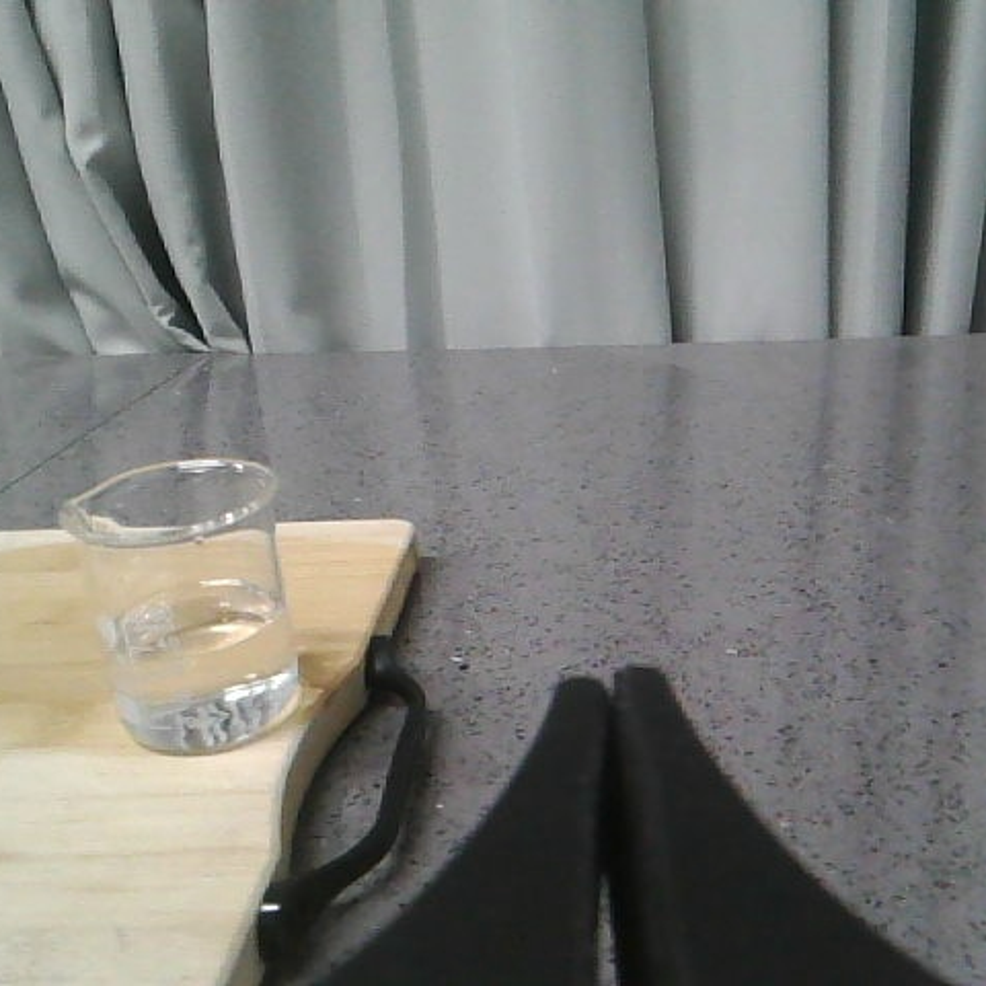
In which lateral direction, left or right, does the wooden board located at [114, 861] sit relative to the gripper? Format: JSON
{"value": "left"}
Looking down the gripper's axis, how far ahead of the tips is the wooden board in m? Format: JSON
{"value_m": 0.076}
